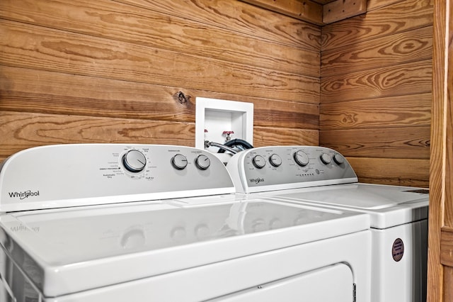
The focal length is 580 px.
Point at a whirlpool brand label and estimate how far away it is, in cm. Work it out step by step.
Location: (24, 194)
Opposite edges: (9, 196), (39, 193)
Apparent span = √((39 - 9)² + (196 - 193)²) = 30 px
Real span ≈ 9.3 cm
Depth = focal length × real span / apparent span = 580 × 9.3 / 30 = 179.8 cm
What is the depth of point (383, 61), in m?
2.664
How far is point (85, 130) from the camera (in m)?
2.194
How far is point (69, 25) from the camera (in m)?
2.158
